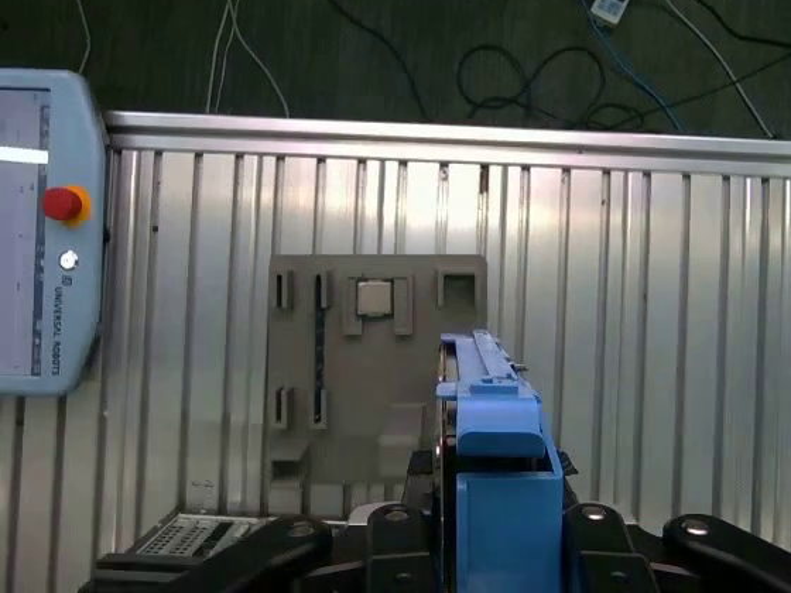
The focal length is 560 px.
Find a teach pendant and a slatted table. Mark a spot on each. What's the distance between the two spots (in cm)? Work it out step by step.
Teach pendant: at (43, 233), depth ≈ 50.9 cm
Slatted table: at (680, 338), depth ≈ 55.0 cm
Gap in the image plane ≈ 60.9 cm
Depth gap = 55.0 − 50.9 = 4.1 cm
Straight-line distance = √(gap in the image plane² + depth gap²) = √(60.9² + 4.1²) = 61.0 cm
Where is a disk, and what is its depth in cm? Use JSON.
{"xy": [509, 523], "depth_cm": 11.1}
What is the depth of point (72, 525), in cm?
53.6
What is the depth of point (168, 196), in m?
0.546
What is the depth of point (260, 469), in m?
0.539
